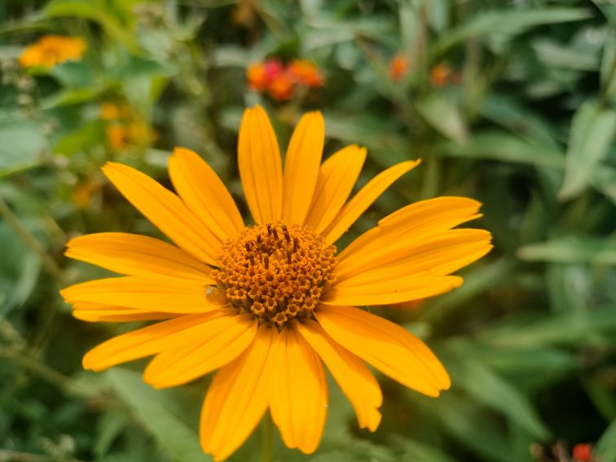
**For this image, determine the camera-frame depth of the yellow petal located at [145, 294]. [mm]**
131

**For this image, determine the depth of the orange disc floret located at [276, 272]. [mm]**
142

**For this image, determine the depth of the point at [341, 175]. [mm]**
146

